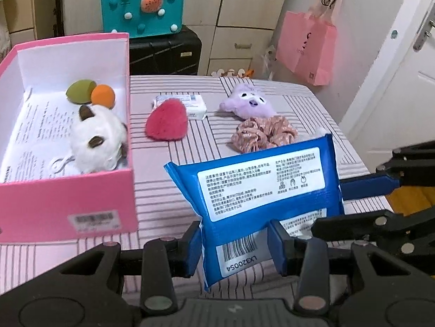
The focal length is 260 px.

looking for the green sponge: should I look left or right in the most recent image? left
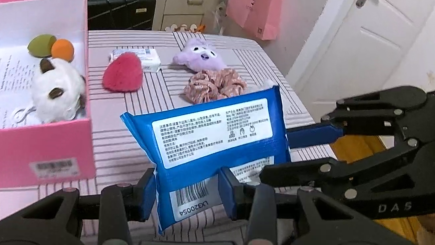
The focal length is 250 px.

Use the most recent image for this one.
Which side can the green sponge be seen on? left
